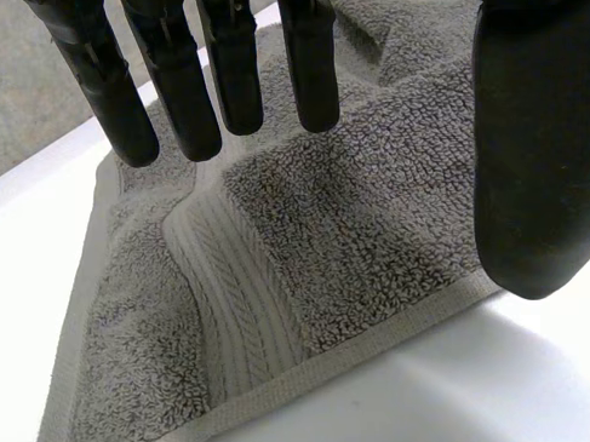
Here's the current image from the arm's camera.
Of the point at <585, 420> and the point at <460, 233>, the camera is closer to the point at <585, 420>.
The picture puts the point at <354, 131> at a depth of 18.6 cm.
Along the camera's viewing axis, the point at <9, 91> is 57.7 cm out.
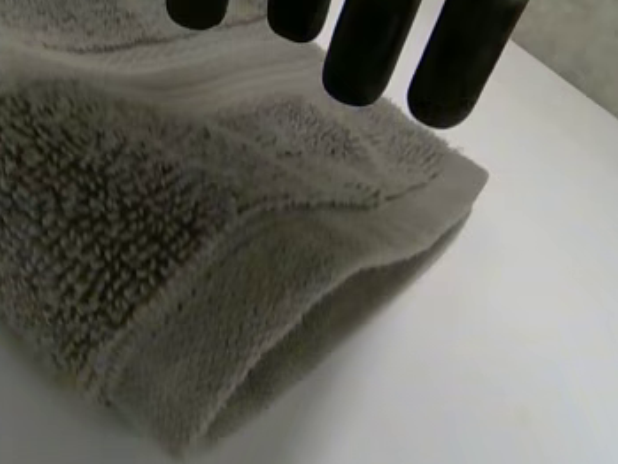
Of the point at <455, 314> and the point at <599, 346>, the camera is closer to the point at <455, 314>.
The picture puts the point at <271, 424> at a depth of 14.9 cm.
Along the camera's viewing axis, the point at <241, 424> is 14.3 cm out.
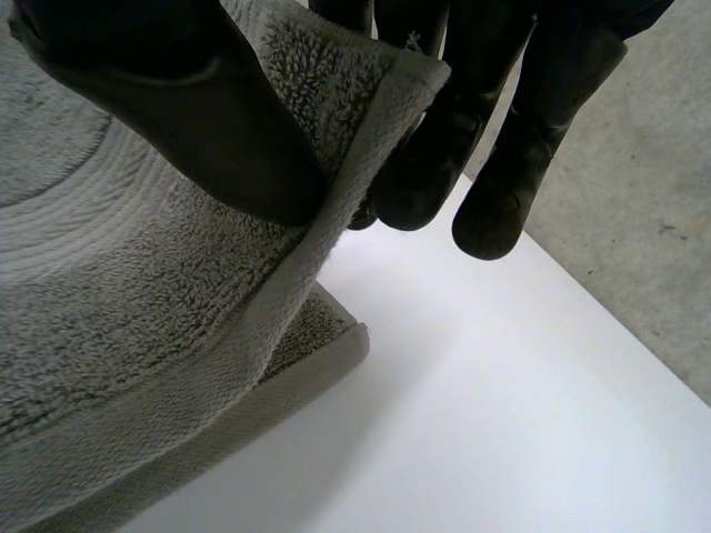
Of the point at <590, 349> and the point at <407, 260>, the camera is closer to the point at <407, 260>.
The picture puts the point at <336, 350> at a depth of 21.6 cm.
Along the camera's viewing axis, the point at <508, 410> is 26.4 cm out.
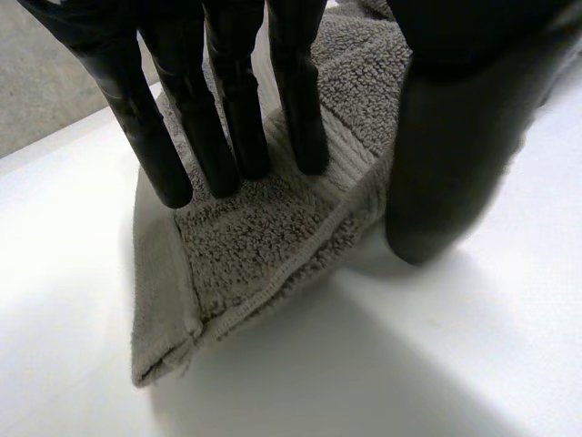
Of the point at <36, 121> and the point at <71, 140>, the camera is closer to the point at <71, 140>.
The picture puts the point at <48, 49> at a depth of 49.7 cm.
Along the camera's viewing axis, the point at <95, 100> is 54.7 cm out.
